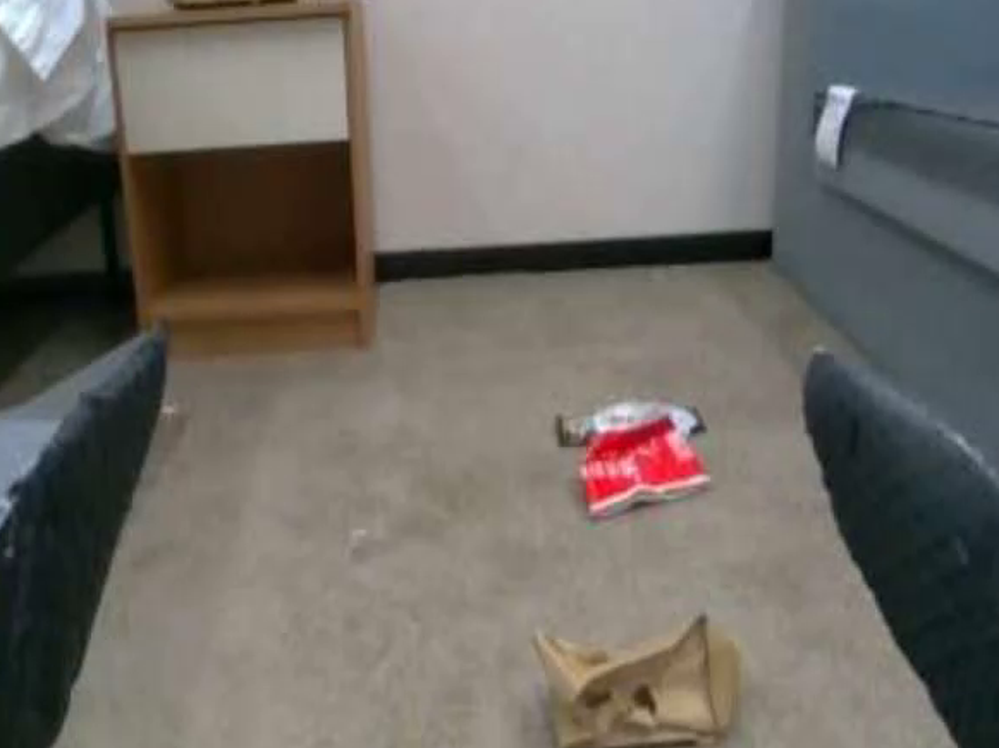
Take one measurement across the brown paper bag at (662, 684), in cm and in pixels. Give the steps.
Real size ≈ 16.9 cm
Opposite edges: (550, 695), (739, 677)
Apparent size = √((739 - 550)² + (695 - 677)²) = 190 px
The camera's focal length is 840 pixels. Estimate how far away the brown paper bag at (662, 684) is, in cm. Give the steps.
Distance from the camera = focal length · real size / apparent size = 840 · 16.9 / 190 = 74.7 cm
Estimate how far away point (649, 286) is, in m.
1.68
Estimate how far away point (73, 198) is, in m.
1.46
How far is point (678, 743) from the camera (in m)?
0.72
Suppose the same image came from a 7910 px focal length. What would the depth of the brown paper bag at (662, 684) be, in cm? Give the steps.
Distance from the camera = focal length · real size / apparent size = 7910 · 16.9 / 190 = 703.6 cm
